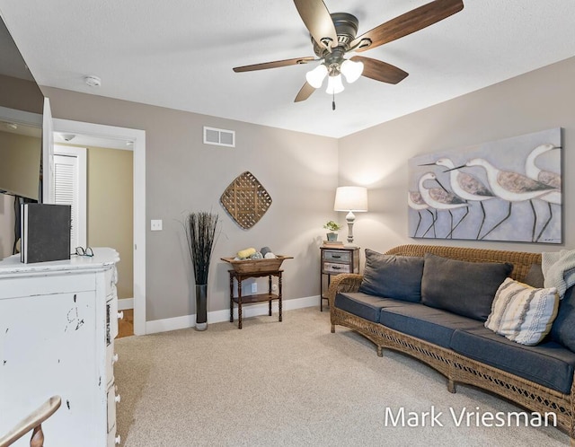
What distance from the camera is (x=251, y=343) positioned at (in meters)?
3.20

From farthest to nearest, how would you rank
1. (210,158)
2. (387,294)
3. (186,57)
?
(210,158), (387,294), (186,57)

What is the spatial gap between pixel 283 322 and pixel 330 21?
122 inches

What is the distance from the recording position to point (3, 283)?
1318 mm

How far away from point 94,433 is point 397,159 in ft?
12.0

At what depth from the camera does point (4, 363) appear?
133 cm

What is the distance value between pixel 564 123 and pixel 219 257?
11.2ft

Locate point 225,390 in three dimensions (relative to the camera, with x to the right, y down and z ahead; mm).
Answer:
(-432, 1170, 2309)

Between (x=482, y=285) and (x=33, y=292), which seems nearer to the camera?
(x=33, y=292)

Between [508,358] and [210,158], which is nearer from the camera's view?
[508,358]

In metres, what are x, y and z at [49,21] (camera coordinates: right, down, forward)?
(-1.48, -1.26, 2.04)

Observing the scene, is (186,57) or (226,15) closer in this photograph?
(226,15)

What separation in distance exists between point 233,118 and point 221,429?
3165mm

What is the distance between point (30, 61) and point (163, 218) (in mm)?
1691

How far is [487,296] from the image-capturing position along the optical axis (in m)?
2.47

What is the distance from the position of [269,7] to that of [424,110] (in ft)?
7.47

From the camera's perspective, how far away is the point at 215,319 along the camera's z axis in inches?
151

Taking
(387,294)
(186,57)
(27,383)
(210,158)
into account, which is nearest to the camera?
(27,383)

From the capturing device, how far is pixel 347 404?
6.98 ft

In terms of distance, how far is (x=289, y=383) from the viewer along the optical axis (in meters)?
2.40

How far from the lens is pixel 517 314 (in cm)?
209

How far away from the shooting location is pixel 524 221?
2.72 meters

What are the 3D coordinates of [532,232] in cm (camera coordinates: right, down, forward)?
(198, 8, 267)
